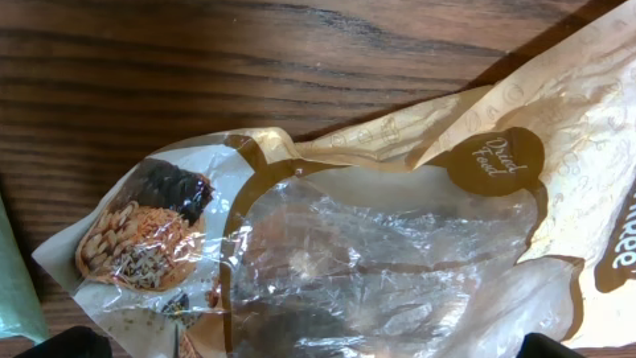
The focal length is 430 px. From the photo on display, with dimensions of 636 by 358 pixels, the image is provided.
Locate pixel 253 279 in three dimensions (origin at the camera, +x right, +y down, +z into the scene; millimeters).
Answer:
(-17, 26, 110)

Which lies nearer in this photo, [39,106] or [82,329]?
[82,329]

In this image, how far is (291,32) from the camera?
12.0cm

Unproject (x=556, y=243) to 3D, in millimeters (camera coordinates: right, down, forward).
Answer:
(69, 19, 124)

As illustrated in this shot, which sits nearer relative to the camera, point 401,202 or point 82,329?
point 82,329

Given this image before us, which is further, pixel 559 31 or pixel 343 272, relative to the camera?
pixel 559 31

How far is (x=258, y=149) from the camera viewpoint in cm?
10.2

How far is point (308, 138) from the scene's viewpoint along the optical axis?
0.13m

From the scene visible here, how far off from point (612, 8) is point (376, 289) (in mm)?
111

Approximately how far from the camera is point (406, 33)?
0.12m

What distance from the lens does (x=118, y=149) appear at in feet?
0.41

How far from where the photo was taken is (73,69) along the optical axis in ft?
0.37

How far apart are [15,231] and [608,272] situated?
7.83 inches

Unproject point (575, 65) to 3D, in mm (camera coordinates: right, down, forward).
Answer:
(74, -33, 126)

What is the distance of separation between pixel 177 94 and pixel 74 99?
1.09 inches

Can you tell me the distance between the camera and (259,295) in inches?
4.39

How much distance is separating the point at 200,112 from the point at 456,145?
7.4 centimetres

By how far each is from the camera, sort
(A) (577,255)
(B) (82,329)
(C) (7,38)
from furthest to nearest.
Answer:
(A) (577,255) > (C) (7,38) > (B) (82,329)

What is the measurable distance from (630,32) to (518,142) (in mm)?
46

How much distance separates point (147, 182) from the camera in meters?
0.10

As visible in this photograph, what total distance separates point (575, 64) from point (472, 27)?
0.03 metres

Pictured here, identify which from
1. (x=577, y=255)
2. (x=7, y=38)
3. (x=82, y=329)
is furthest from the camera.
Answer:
(x=577, y=255)

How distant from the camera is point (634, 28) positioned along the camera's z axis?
12.6 cm
